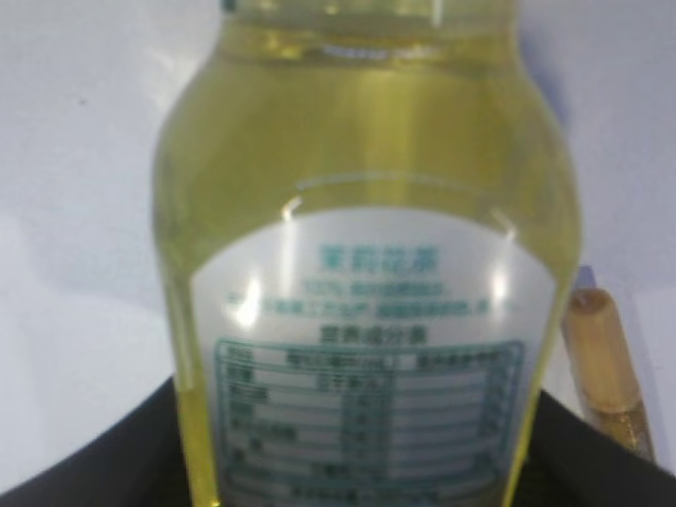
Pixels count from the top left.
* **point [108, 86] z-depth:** 106 millimetres.
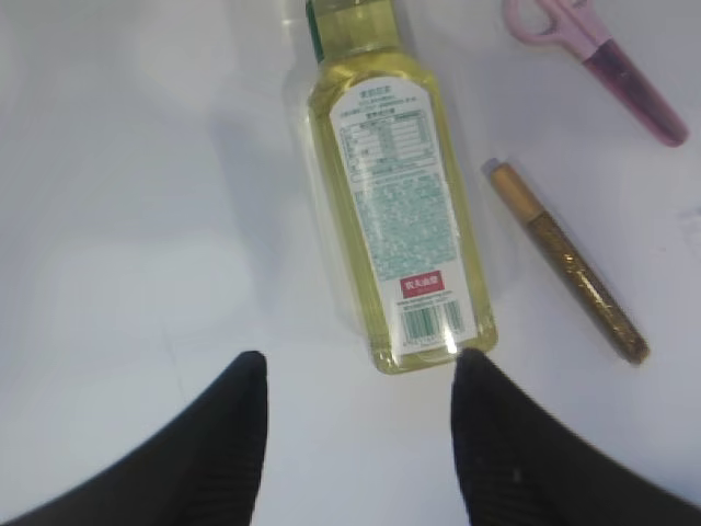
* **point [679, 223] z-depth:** 300 millimetres.
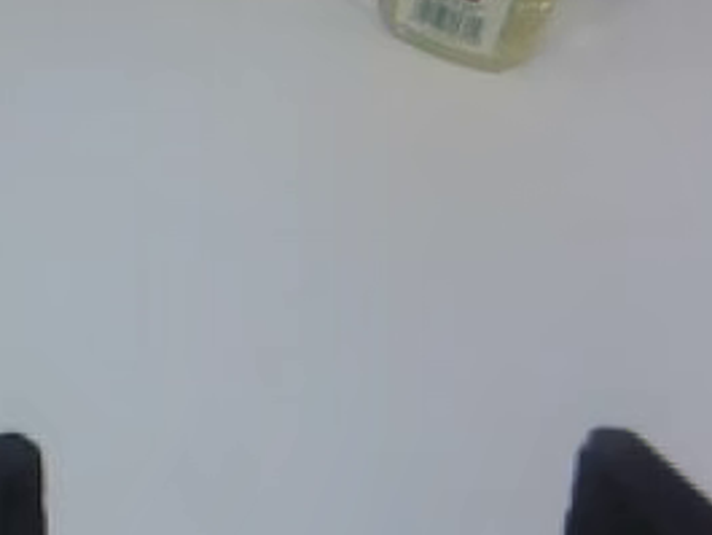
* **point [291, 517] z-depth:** 364 millimetres.
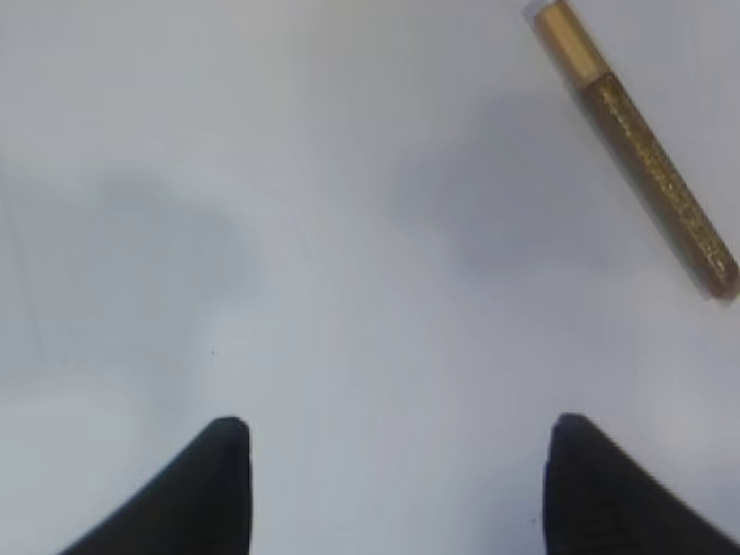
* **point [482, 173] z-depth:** 276 millimetres.
